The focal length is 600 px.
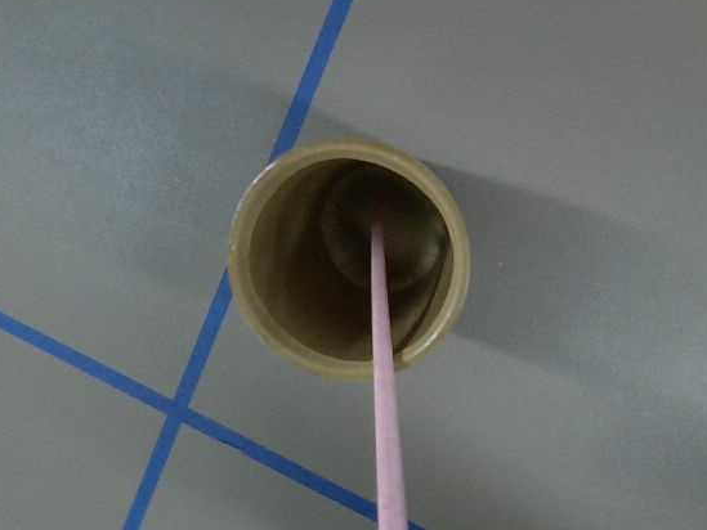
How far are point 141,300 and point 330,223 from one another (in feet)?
0.43

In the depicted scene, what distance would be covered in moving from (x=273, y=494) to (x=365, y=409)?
0.251ft

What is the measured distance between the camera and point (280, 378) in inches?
13.33

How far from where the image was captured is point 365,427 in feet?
1.09

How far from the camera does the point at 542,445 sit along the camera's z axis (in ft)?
1.04

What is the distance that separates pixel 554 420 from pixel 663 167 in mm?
140

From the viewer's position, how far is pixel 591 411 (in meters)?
0.31

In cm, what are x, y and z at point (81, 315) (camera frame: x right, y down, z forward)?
(-16.3, 3.1, 35.5)

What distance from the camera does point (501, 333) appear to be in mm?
316

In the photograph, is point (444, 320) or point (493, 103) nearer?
point (444, 320)

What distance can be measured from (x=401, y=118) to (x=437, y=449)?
18.0 cm

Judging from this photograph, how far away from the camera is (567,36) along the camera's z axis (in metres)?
0.30

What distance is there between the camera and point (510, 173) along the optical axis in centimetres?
30.8

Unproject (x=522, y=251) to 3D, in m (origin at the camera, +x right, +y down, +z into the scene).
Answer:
(0.087, -0.007, 0.311)

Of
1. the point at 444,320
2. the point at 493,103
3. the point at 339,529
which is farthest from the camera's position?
the point at 339,529

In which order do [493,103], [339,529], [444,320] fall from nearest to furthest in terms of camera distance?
[444,320] < [493,103] < [339,529]

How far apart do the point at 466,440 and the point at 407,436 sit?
0.106 feet

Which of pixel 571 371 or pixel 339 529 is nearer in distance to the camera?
pixel 571 371

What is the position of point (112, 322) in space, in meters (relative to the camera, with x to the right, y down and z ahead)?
(-0.143, 0.034, 0.352)

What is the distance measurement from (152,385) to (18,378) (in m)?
0.09

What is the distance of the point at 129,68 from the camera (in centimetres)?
33.6

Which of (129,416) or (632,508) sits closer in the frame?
(632,508)

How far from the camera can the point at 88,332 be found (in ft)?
1.17
